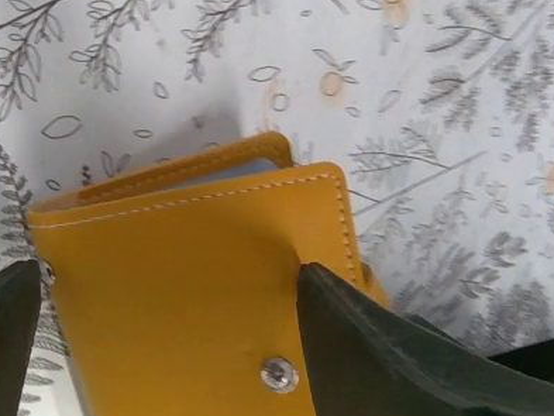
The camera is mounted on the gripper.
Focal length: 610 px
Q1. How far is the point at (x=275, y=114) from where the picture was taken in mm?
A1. 195 millimetres.

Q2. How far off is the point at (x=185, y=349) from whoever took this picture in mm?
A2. 150 millimetres.

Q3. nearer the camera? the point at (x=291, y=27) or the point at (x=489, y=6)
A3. The point at (x=291, y=27).

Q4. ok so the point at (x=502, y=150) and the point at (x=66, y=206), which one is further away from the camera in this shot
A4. The point at (x=502, y=150).

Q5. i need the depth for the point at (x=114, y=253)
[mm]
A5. 138 millimetres.

